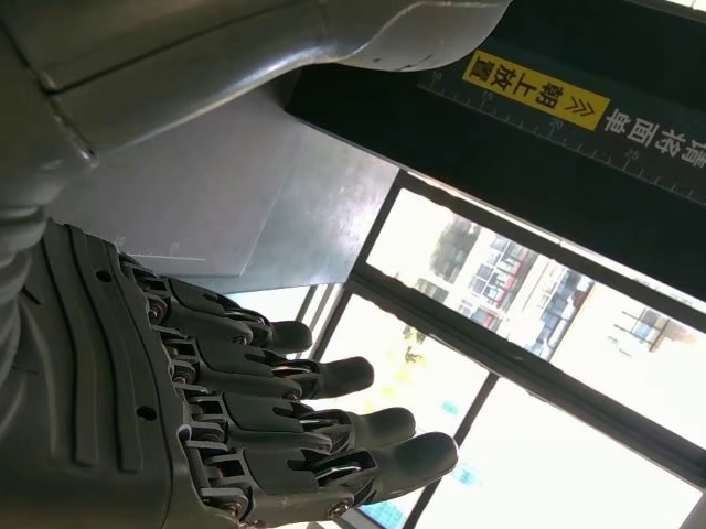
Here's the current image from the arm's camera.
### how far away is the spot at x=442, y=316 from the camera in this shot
2795 mm

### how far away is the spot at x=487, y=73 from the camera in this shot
313 mm

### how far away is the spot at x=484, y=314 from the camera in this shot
2722 mm

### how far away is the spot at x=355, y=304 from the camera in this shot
2998 mm

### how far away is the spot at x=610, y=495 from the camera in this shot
2425 mm

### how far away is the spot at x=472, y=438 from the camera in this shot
2666 mm

